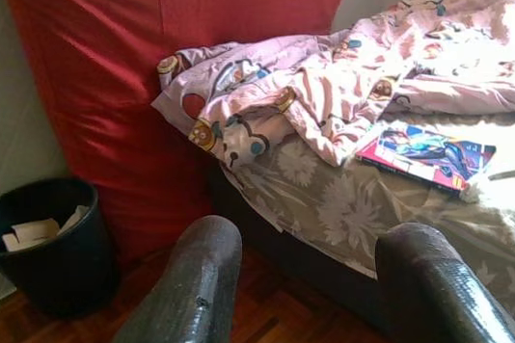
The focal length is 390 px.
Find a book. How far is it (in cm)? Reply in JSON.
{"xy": [440, 160], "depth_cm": 70.6}
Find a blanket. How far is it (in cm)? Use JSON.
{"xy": [448, 51], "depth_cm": 111.4}
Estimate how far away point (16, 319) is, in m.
1.041
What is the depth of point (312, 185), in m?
0.819
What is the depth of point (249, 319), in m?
0.986
